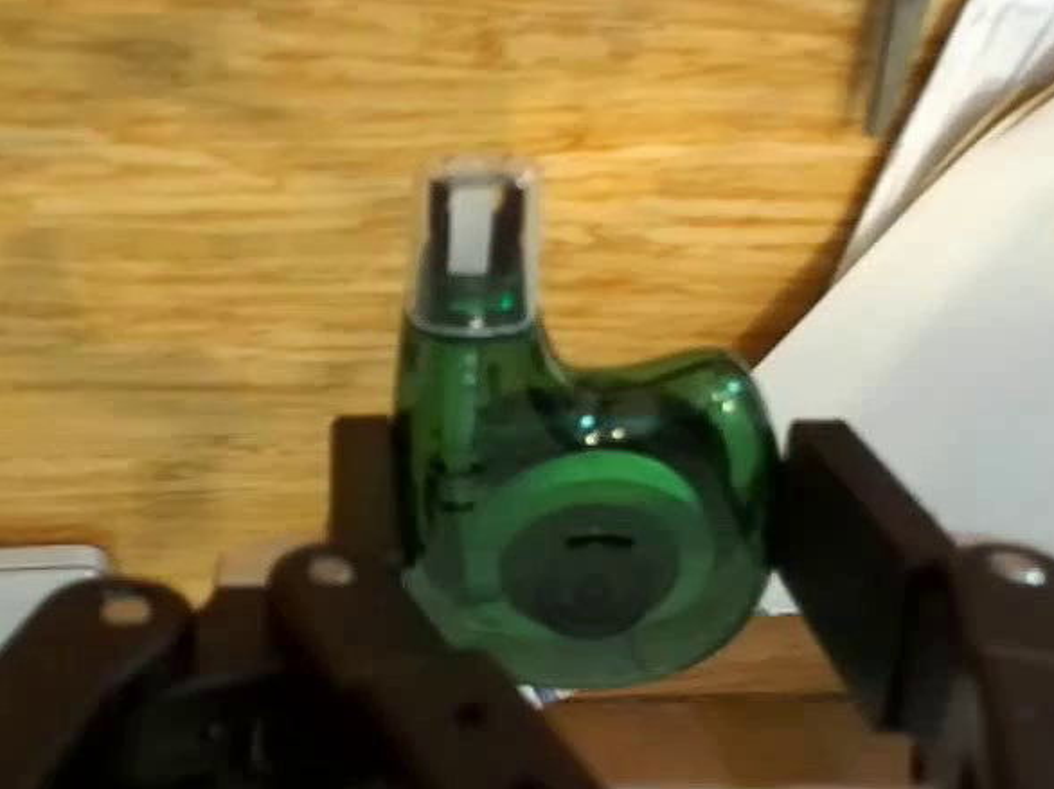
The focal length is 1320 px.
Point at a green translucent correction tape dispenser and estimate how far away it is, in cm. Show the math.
Location: (587, 475)
Endpoints: (394, 424), (768, 424)
Span in pixels = 768 - 394 = 374 px
Real span: about 4.5 cm
Depth = focal length * real span / span in pixels = 1320 * 4.5 / 374 = 15.9 cm
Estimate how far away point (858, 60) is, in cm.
29.1
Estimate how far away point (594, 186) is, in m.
0.30
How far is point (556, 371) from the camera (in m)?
0.15
